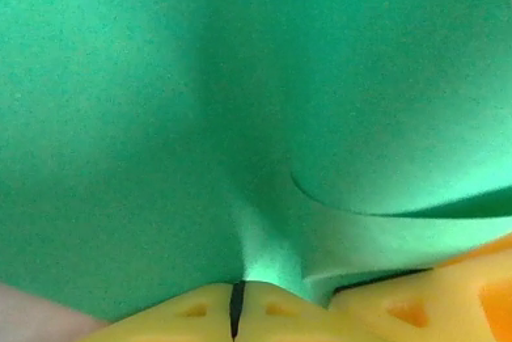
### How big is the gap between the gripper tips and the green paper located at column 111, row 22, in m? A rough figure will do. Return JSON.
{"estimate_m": 0.06}

